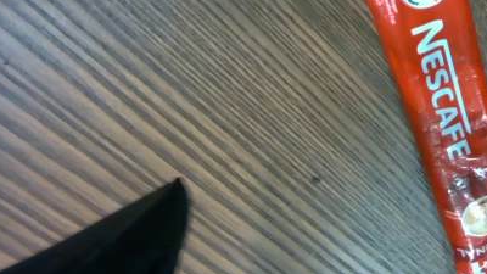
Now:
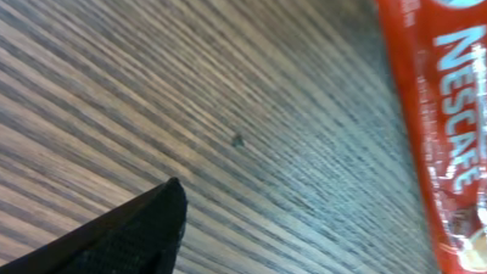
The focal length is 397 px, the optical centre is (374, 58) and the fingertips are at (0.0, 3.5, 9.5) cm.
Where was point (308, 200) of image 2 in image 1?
[371, 233]
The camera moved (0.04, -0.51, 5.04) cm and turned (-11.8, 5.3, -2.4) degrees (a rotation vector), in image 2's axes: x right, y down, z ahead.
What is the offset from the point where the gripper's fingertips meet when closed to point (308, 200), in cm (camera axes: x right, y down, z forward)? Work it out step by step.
Same point in image 1: (371, 233)
Lens distortion: small
With the camera's turn undone = (371, 233) rotated by (11.8, -5.3, 2.4) degrees = (330, 142)
Shift in y = 142 − 200 = -58 px
Pixels from centre = 142 − 58 = 84 px
Depth = (focal length × move down − pixels from centre × move ahead) / shift = (397 × (-0.51) − 84 × 5.04) / (-58) = (-202.47 − 423.36) / (-58) = -625.83 / (-58) = 10.8 cm
Right of the camera = (x − centre x) × depth / focal length = (308 − 374) × 10.8 / 397 = -1.8 cm
Down from the camera = (y − centre y) × depth / focal length = (200 − 58) × 10.8 / 397 = 3.9 cm
Offset = (right, down, depth) − fingertips = (-1.8, 3.9, 10.8) − (0.0, 3.5, 9.5) = (-1.8, 0.4, 1.3) cm
Would the fingertips close on that exact spot? maybe
